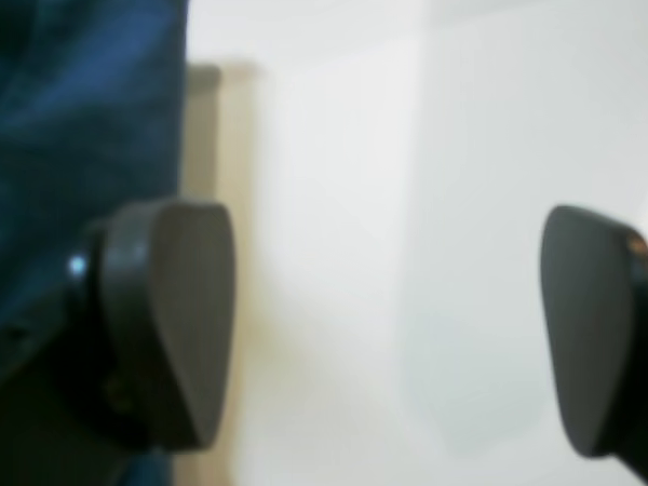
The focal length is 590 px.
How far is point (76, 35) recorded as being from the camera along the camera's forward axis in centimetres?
18.4

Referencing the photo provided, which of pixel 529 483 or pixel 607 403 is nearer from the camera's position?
pixel 607 403

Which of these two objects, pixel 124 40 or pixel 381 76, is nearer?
pixel 124 40

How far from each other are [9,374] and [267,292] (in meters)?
0.156

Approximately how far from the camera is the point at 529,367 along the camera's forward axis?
0.221 metres

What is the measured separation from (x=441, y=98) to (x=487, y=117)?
21mm

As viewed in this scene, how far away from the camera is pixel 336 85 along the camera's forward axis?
0.830 ft

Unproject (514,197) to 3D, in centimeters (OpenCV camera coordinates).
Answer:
(8.0, -1.9, 24.3)

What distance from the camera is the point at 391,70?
0.257m

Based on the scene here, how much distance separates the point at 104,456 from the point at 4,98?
0.154 meters

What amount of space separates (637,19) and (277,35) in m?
0.169

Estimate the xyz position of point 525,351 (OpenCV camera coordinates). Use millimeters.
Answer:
(79, 43, 223)

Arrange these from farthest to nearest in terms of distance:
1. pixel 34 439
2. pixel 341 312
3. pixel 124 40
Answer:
pixel 341 312
pixel 124 40
pixel 34 439

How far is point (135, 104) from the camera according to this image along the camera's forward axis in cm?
17.5

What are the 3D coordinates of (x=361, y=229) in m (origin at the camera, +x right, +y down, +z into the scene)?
(0.015, -0.005, 0.234)

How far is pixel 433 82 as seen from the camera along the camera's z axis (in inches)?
10.09

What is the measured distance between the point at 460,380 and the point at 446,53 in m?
0.141

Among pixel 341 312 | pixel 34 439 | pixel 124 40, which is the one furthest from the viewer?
pixel 341 312

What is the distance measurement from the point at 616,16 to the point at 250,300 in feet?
0.705

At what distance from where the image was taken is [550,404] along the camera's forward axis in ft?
0.714

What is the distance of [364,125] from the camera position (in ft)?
0.815

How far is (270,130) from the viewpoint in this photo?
0.245 metres

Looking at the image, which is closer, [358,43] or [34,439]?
[34,439]
